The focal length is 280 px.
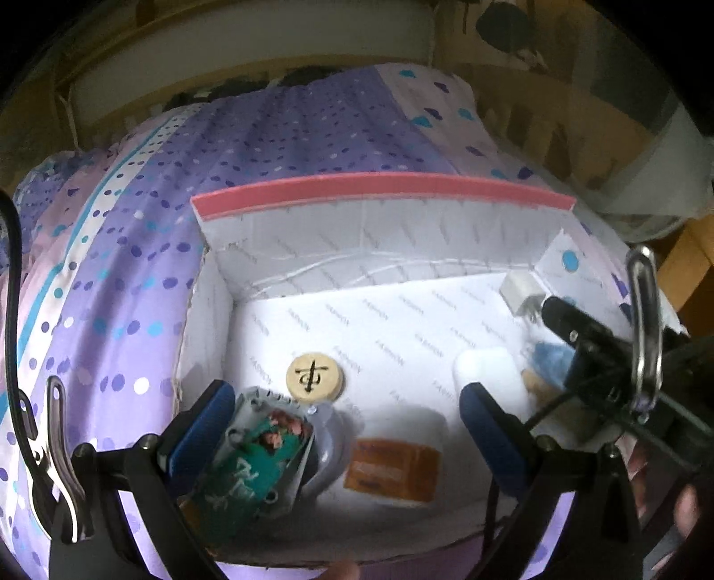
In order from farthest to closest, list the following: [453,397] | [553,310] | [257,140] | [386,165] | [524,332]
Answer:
[257,140], [386,165], [524,332], [453,397], [553,310]

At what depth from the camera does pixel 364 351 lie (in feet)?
0.552

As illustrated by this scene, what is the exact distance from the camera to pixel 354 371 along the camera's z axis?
0.523 feet

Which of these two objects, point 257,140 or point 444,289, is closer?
point 444,289

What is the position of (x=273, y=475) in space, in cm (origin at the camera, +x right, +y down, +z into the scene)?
(-3.0, 7.1, 9.6)

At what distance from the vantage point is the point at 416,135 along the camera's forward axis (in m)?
0.397

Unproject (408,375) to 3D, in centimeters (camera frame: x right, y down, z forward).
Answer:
(3.7, 4.1, 15.7)

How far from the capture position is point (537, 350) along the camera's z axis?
6.27 inches

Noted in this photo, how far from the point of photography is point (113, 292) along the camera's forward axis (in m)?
0.164

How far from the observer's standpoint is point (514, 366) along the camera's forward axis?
0.135 metres

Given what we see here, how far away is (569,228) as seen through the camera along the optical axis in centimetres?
16.9

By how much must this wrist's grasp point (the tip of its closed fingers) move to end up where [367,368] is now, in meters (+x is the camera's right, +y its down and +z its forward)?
(0.013, 0.003, 0.030)

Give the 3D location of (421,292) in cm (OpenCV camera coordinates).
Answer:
(5.6, -1.0, 20.0)

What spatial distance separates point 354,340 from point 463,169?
13.12 inches

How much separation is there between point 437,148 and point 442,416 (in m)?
0.420

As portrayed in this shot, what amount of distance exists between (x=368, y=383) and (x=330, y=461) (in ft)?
0.183

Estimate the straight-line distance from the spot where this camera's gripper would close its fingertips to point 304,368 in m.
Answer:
0.028

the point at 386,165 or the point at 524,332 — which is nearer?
the point at 524,332

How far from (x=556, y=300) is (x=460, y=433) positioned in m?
0.092

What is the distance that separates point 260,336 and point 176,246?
0.127 metres

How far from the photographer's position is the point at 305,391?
0.138 metres

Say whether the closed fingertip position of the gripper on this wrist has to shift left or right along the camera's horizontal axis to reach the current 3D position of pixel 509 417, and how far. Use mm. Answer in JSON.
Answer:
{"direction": "right", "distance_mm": 55}

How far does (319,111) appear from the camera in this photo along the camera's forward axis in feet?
1.528

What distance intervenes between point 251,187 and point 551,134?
0.707 metres

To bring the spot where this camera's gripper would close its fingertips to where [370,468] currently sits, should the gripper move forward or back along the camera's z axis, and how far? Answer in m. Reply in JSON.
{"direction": "back", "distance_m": 0.036}

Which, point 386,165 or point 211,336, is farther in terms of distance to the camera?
point 386,165

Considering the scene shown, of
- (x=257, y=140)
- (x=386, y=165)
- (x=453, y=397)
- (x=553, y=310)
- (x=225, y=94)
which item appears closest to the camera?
(x=553, y=310)
